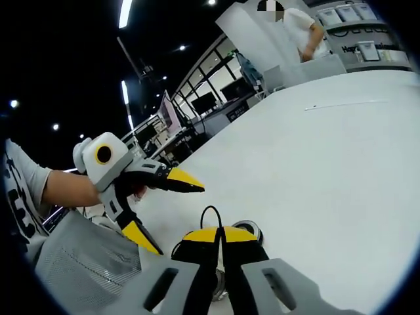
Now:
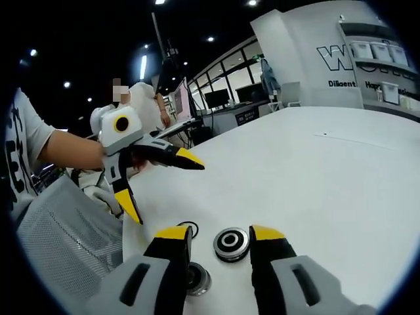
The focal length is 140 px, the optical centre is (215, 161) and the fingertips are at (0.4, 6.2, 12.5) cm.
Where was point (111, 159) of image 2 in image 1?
[107, 194]
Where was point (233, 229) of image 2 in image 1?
[243, 222]
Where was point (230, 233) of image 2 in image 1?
[240, 227]
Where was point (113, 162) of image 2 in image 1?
[110, 196]
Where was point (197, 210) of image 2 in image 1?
[206, 214]
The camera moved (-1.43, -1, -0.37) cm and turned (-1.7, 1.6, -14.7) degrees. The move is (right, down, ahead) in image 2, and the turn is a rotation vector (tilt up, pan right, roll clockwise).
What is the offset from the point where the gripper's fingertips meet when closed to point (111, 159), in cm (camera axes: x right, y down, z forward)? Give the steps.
Match in image 1: (107, 194)
Lens distortion: too large to triangulate
Estimated depth ~ 17.5 cm
Right of the camera ~ -16.5 cm
Down from the camera ~ -0.3 cm
From the fingertips = (right, down, depth) - fingertips = (-16.5, -0.3, 17.5) - (0.4, 6.2, 12.5) = (-16.9, -6.5, 5.0) cm
Between the fingers? no
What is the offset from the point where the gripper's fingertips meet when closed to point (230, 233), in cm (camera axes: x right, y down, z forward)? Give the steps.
Match in image 1: (240, 227)
Lens distortion: too large to triangulate
Estimated depth ~ 15.0 cm
Right of the camera ~ 1.8 cm
Down from the camera ~ 8.5 cm
From the fingertips = (right, down, depth) - fingertips = (1.8, 8.5, 15.0) - (0.4, 6.2, 12.5) = (1.4, 2.3, 2.5) cm
Between the fingers? no
